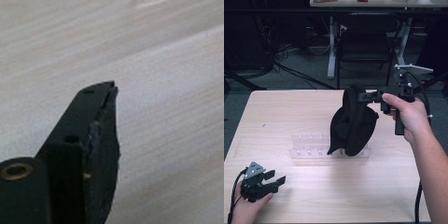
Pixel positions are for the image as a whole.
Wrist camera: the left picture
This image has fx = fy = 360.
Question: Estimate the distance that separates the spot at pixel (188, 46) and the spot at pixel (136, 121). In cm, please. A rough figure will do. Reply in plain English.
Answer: The distance from the spot at pixel (188, 46) to the spot at pixel (136, 121) is 5 cm.

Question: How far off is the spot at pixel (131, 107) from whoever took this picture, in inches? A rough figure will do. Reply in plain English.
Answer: The spot at pixel (131, 107) appears at a camera distance of 6 in.

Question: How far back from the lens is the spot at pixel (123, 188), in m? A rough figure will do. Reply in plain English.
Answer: In camera coordinates, the spot at pixel (123, 188) has a depth of 0.13 m.

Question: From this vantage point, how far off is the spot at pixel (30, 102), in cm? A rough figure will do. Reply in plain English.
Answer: Along the camera's viewing axis, the spot at pixel (30, 102) is 15 cm out.

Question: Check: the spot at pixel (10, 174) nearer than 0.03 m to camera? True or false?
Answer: false

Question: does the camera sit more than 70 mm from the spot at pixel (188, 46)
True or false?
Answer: true

